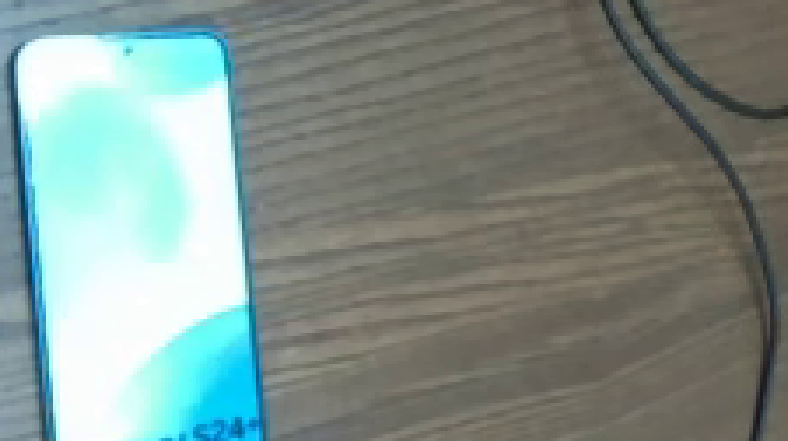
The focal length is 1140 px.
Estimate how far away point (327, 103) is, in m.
0.45
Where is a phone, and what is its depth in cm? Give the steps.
Pixel: (148, 344)
Edge pixels: (31, 276), (248, 256)
Size in pixels = sqrt((248 - 31)^2 + (276 - 256)^2) = 218 px
True size ≈ 7.4 cm
Distance from the camera = focal length * true size / size in pixels = 1140 * 7.4 / 218 = 38.7 cm
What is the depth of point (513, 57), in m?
0.51
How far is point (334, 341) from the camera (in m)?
0.44
